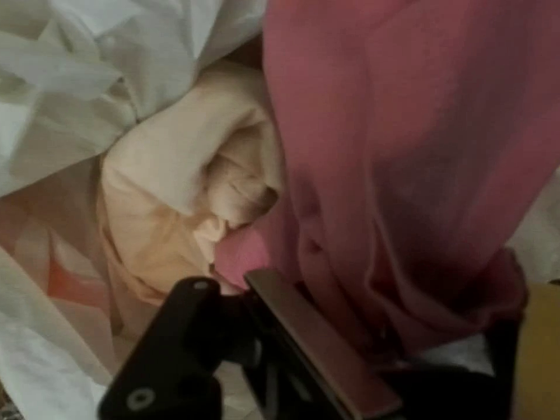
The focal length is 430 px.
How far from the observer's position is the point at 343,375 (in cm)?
8.3

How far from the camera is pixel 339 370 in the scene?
0.277 ft

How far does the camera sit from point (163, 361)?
0.09 meters

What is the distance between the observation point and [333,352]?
9.1cm

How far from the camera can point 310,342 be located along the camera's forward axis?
94 mm

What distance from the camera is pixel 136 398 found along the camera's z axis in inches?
3.16

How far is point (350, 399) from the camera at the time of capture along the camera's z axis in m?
0.08
